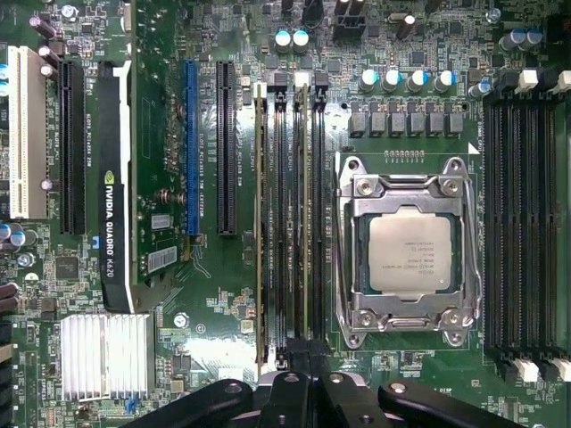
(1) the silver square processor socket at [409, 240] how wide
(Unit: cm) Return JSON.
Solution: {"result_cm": 4.4}
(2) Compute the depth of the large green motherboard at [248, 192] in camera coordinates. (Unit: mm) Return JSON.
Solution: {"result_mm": 190}
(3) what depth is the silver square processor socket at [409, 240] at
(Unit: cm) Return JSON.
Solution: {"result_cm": 18.4}
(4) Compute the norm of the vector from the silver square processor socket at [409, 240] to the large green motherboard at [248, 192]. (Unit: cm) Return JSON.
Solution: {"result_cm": 8.8}
